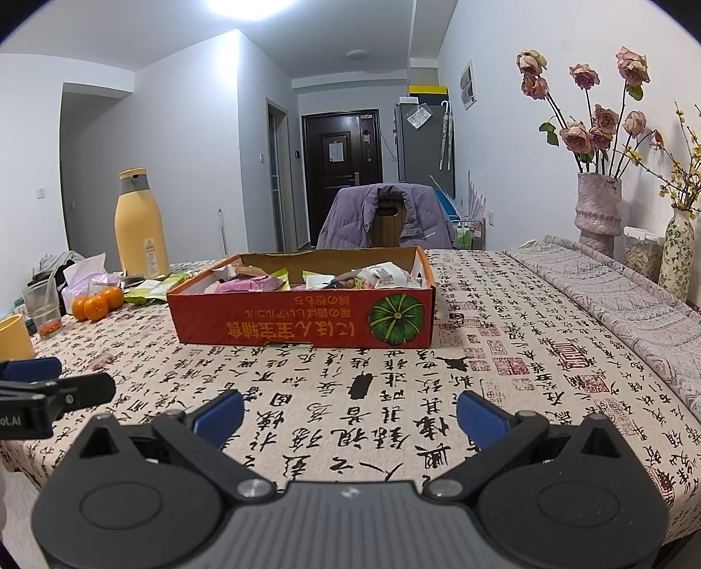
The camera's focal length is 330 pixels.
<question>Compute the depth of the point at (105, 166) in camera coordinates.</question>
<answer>From the lens, the point at (105, 166) is about 260.2 cm away.</answer>
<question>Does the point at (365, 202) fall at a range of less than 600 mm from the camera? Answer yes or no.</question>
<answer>no</answer>
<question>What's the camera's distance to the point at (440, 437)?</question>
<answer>The camera sees the point at (440, 437) at a depth of 22.1 cm.</answer>
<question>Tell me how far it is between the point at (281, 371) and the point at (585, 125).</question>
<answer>As the crow flies, the point at (281, 371) to the point at (585, 125) is 110.9 cm.</answer>
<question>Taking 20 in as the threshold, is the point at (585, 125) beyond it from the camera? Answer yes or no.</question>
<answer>yes</answer>
